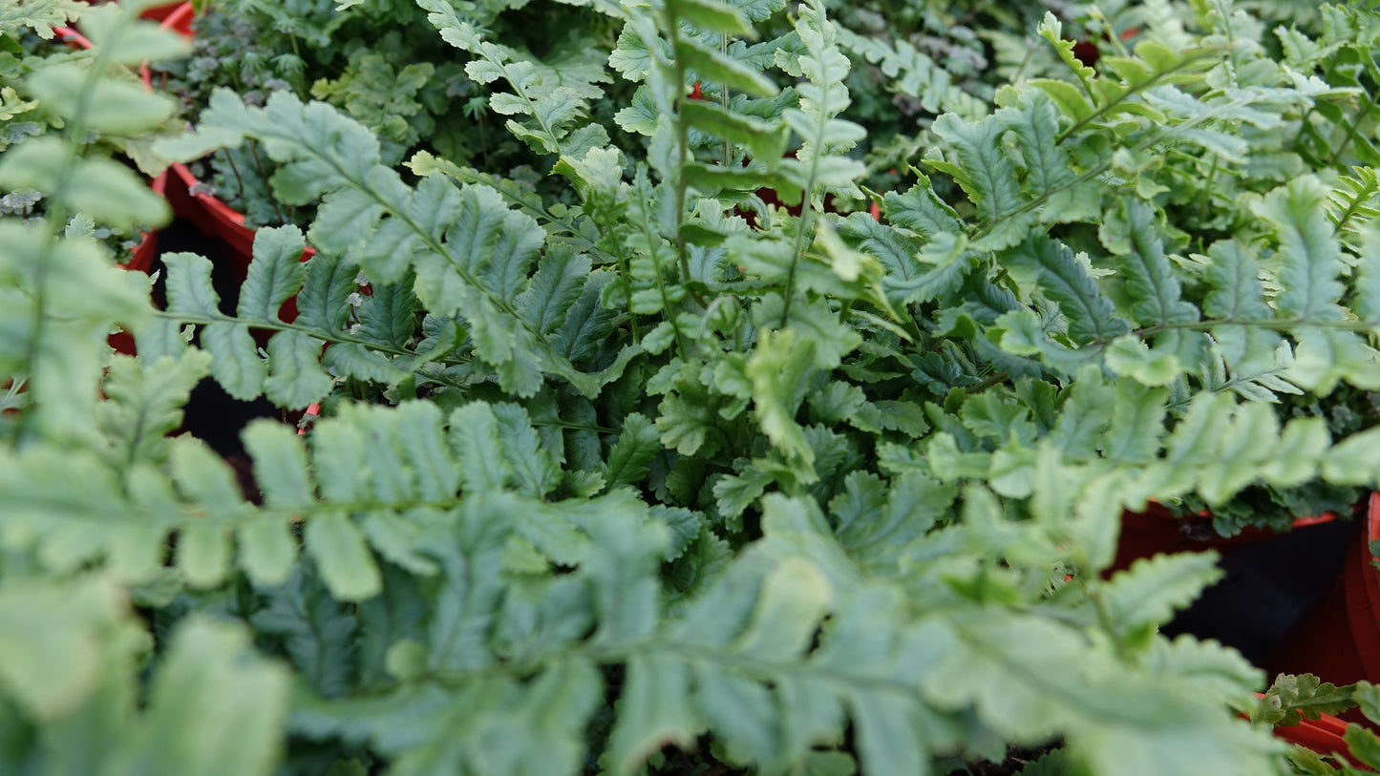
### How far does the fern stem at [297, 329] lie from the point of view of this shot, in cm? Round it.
36 centimetres

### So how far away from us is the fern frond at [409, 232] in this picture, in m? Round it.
0.34 metres

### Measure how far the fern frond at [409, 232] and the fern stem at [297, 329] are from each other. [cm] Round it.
5 centimetres

